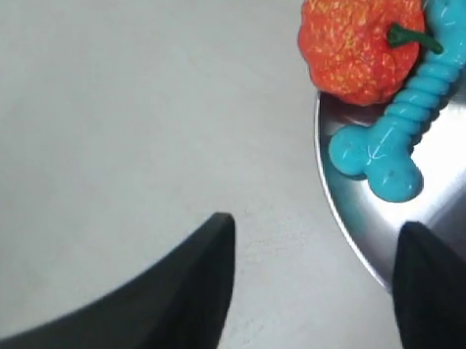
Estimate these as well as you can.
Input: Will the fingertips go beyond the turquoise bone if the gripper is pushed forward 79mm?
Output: no
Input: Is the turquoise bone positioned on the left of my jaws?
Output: no
